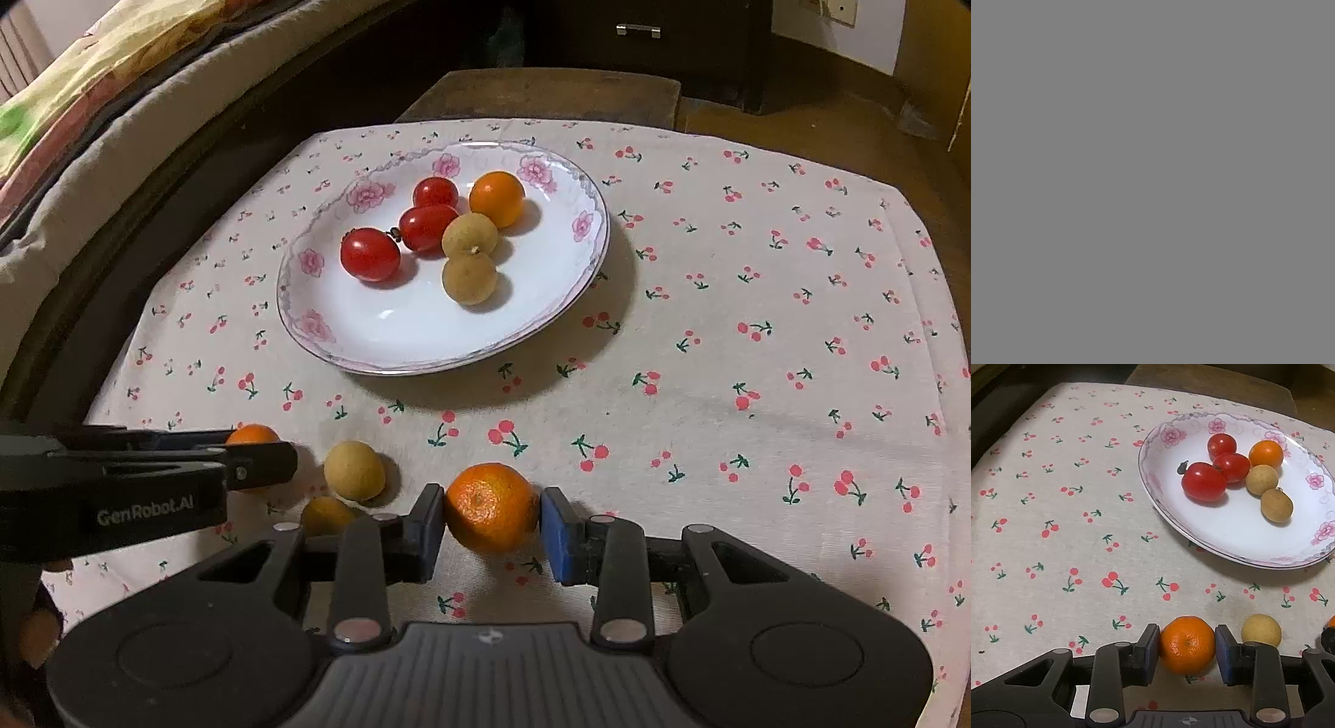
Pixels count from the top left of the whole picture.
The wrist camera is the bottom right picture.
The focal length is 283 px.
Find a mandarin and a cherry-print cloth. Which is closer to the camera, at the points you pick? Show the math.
Mandarin: at (1187, 649), depth ≈ 14.3 cm
Cherry-print cloth: at (1039, 538), depth ≈ 19.1 cm
Comparison: 14.3 < 19.1
Closer: mandarin
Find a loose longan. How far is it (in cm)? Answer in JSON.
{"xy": [1261, 631], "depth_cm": 17.2}
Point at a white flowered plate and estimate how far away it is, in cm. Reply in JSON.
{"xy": [1228, 535], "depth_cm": 21.8}
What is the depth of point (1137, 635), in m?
0.177
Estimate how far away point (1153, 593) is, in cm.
19.1
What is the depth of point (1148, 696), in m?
0.160
